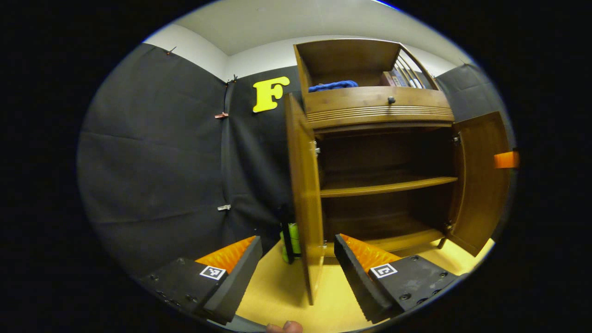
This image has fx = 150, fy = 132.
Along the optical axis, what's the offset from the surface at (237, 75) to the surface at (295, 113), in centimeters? -84.1cm
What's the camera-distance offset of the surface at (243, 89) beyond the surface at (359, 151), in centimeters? 24.0cm
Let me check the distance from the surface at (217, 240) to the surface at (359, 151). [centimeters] 109.5cm
